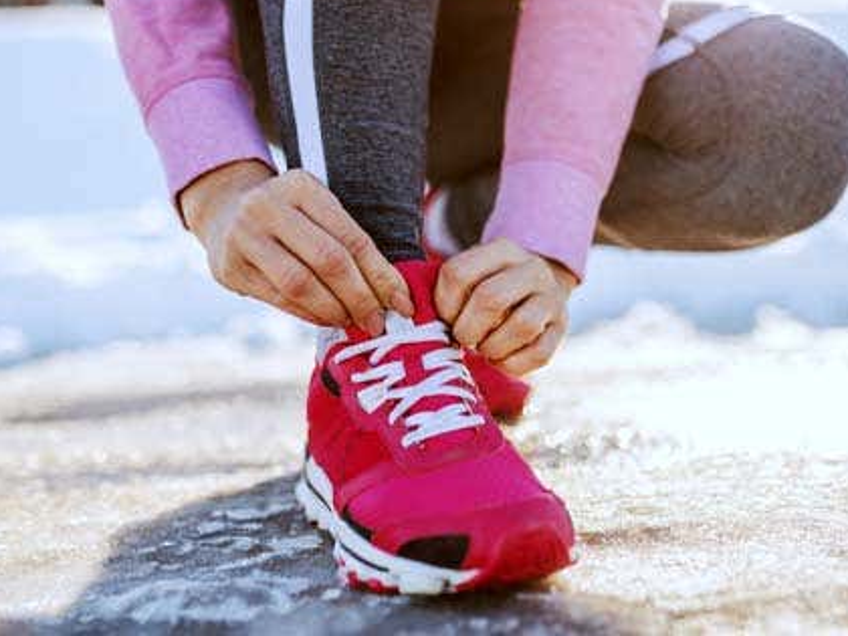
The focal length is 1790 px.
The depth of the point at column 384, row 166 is 1.17 m.
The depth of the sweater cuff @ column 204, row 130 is 1.22 m.
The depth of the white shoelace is 1.13 m.
